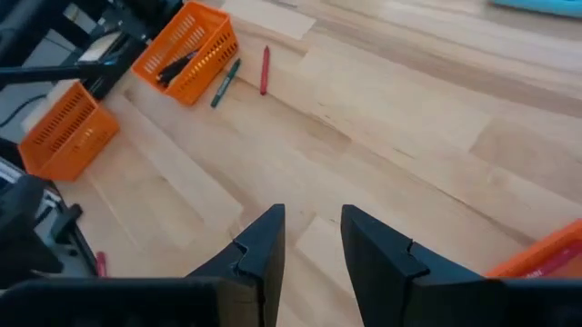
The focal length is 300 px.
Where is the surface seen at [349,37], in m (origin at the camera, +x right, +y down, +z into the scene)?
(0.082, -0.174, 0.397)

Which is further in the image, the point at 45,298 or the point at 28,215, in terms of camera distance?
the point at 28,215

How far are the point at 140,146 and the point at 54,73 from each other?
20.4cm

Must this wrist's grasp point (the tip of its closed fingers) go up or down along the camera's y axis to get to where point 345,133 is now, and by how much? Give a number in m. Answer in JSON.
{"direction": "up", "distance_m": 0.056}

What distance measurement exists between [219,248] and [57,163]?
0.326 m

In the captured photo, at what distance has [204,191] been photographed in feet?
1.277

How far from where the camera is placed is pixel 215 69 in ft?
1.490

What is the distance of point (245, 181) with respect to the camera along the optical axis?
37.1 centimetres

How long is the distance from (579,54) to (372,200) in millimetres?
243

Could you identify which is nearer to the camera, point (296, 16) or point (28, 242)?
point (28, 242)

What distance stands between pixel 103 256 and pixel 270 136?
0.292 meters

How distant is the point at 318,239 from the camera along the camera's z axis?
0.309 m

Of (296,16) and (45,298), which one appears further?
(296,16)

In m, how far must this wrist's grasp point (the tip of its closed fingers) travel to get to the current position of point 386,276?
0.042

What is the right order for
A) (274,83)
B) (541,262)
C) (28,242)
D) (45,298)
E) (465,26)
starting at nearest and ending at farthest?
(45,298) → (541,262) → (28,242) → (465,26) → (274,83)

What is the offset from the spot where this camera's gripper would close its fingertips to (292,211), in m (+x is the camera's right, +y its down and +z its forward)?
(-0.007, 0.032, 0.223)

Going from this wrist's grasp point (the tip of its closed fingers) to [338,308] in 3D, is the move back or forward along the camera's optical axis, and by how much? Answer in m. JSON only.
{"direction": "forward", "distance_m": 0.167}

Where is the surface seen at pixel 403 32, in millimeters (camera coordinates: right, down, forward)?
(144, -169, 368)

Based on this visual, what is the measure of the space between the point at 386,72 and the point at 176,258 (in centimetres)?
34.5

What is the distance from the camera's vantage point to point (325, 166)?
338mm

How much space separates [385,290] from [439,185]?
9.73 inches

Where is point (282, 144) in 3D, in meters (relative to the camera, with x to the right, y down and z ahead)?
(-0.009, -0.027, 0.371)

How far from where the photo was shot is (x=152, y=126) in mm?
478

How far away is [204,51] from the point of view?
0.418m

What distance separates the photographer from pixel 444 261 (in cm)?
6.5

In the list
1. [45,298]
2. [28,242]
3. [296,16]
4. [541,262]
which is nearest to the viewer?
[45,298]

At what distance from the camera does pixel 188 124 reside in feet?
1.470
